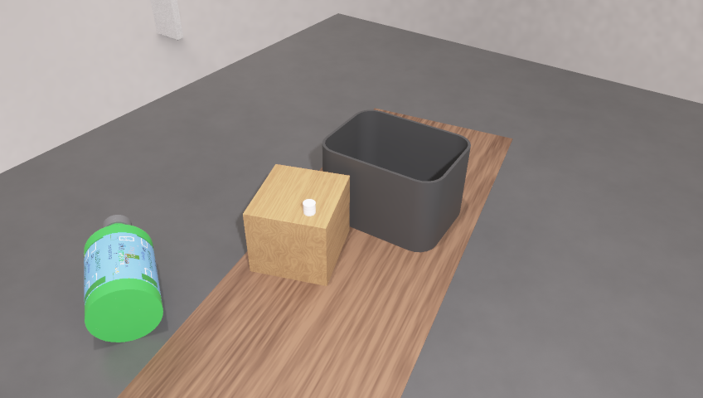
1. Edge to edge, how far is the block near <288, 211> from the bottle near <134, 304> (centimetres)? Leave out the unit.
9.2
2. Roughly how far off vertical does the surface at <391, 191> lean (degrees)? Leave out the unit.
0
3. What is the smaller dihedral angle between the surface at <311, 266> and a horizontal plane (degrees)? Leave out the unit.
90
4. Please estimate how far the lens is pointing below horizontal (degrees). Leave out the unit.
37
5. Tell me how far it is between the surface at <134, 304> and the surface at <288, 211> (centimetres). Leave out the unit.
16.7
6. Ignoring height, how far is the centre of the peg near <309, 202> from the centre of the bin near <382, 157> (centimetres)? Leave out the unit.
14.3
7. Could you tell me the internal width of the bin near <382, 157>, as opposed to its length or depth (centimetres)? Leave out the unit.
10.7
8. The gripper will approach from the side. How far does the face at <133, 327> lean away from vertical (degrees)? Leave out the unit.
0
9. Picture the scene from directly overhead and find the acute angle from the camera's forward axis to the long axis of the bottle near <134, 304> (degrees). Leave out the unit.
21
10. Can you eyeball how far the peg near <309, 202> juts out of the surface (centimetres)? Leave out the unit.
1.2
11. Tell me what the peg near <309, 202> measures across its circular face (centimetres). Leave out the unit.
1.3
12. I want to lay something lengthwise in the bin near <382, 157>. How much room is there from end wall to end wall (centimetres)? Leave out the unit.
14.4
